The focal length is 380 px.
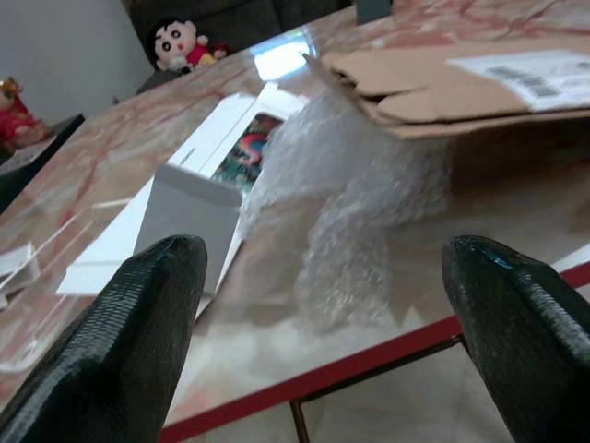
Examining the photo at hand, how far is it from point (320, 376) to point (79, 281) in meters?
0.170

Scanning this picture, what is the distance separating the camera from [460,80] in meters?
0.233

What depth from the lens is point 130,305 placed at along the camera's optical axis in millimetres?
63

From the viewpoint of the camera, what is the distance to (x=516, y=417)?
6.9 cm

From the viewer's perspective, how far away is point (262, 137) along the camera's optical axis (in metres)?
0.375

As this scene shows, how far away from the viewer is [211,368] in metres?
0.203

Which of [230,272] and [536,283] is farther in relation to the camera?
[230,272]

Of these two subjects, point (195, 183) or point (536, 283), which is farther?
point (195, 183)

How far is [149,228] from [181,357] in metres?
0.170

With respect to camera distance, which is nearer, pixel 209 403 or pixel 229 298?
pixel 209 403

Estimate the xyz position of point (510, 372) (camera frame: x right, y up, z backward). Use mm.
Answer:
(41, -29, -70)

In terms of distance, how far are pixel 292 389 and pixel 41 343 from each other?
19.7 centimetres

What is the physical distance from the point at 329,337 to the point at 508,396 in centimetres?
12.6

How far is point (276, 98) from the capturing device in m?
0.434

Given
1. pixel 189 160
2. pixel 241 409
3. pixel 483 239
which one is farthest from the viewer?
pixel 189 160

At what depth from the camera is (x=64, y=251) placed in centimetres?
36.8

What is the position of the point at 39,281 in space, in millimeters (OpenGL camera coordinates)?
(-234, -56, -335)

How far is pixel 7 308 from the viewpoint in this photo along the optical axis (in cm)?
31.5

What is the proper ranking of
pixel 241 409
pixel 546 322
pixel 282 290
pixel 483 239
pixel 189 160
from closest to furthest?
pixel 546 322 < pixel 483 239 < pixel 241 409 < pixel 282 290 < pixel 189 160

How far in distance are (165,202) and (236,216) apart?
0.045 m

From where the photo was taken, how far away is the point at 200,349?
21.5 centimetres

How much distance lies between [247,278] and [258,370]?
0.224 ft

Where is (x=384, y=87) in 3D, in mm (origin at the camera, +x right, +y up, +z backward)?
(53, 80, -224)
